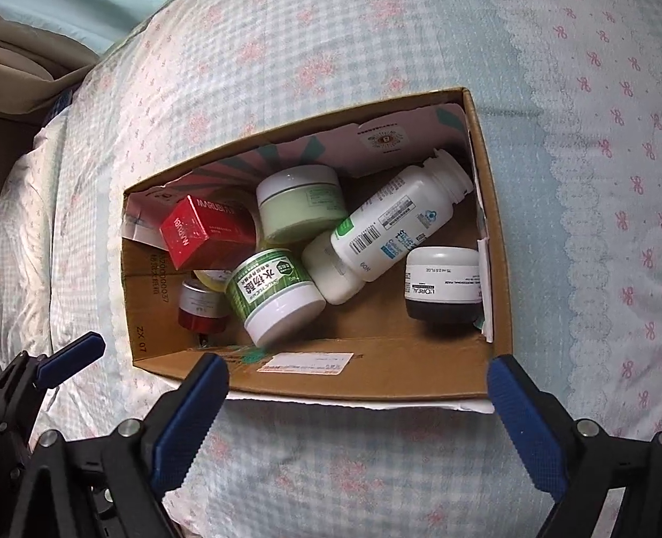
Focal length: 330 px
Depth difference? the spot at (316, 417) vs. the spot at (315, 361).
A: 3.6 in
B: 5.6 in
C: 1.6 in
D: 2.4 in
D

What is the direct line distance between the spot at (573, 357) and the spot at (398, 332)?
A: 5.9 in
B: 11.2 in
A

Estimate depth: the spot at (578, 381).
A: 5.3 in
B: 7.7 in
B

From the camera, how far is the spot at (259, 343)?
A: 35.0 in
B: 18.5 in
C: 66.1 in
D: 9.8 in
D

Do you think the spot at (291, 108) or the spot at (398, 332) is closer to the camera?
A: the spot at (291, 108)
B: the spot at (398, 332)
B

How far away does the spot at (573, 357) sit from the point where this was shot?
A: 16.5 in
B: 7.9 in
B

What's the straight distance from the spot at (315, 361) over to the spot at (259, 343)?
A: 3.7 in
B: 2.0 in
B

Determine the distance from the spot at (578, 381) to the spot at (316, 417).
A: 9.3 in
B: 18.1 in
A

